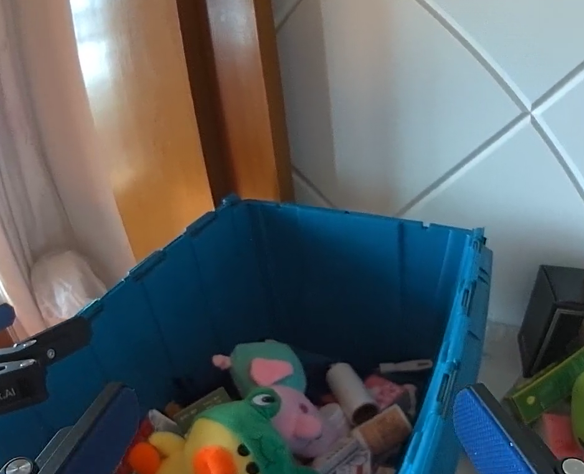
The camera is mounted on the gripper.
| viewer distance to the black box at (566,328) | 50.2cm |
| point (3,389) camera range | 12.4cm |
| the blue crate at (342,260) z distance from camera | 59.6cm |
